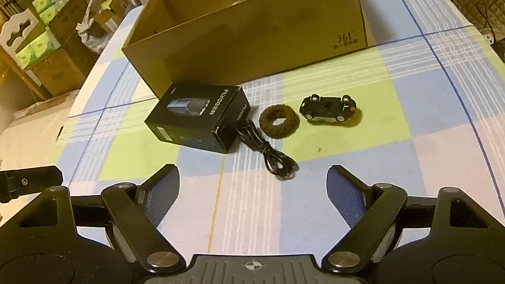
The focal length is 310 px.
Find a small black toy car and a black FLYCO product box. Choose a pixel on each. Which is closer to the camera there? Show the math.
Small black toy car: pixel (330, 110), depth ≈ 34.9 cm
Black FLYCO product box: pixel (192, 115), depth ≈ 38.7 cm
Comparison: 34.9 < 38.7
Closer to the camera: small black toy car
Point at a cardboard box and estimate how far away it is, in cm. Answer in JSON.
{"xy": [275, 7], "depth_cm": 37.8}
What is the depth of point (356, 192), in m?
0.10
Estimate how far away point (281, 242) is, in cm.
27.4
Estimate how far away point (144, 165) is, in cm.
41.8
